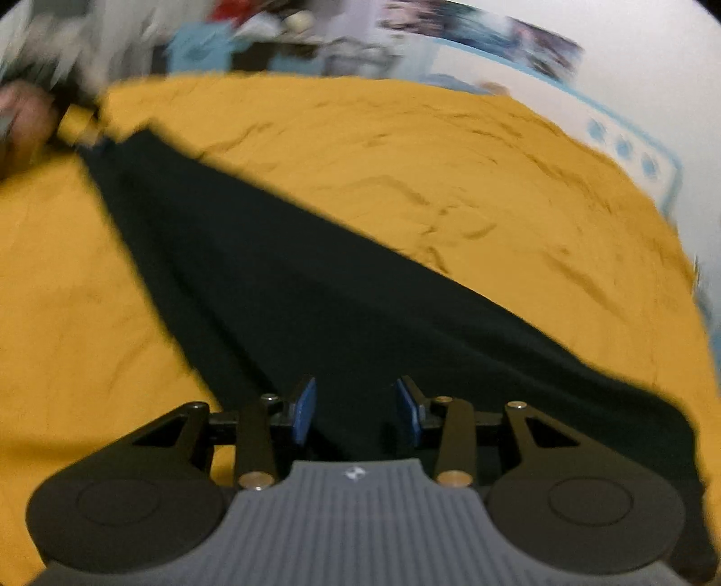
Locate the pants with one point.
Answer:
[288,288]

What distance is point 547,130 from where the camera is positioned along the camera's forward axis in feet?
3.665

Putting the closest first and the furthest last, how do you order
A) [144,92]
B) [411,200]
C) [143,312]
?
[143,312] → [411,200] → [144,92]

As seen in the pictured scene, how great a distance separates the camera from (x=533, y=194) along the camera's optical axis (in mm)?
700

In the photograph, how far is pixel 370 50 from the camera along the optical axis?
1558 millimetres

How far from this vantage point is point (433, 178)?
0.555 meters

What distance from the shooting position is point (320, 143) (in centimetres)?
55.4

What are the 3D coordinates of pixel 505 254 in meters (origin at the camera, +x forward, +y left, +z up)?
(0.400, -0.188, 0.060)

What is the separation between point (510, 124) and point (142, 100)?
4.144 ft

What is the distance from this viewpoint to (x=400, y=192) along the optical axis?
18.31 inches

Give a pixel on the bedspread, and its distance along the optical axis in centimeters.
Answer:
[450,180], 57.8 centimeters

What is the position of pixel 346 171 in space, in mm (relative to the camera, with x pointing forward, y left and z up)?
(478, 16, 194)

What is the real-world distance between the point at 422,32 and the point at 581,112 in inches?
41.39

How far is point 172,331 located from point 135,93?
775 mm

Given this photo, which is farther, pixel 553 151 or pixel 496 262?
pixel 553 151

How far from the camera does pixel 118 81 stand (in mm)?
1627

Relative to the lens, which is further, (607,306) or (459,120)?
(459,120)

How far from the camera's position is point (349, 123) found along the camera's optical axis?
27.77 inches

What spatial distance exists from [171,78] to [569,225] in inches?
40.88
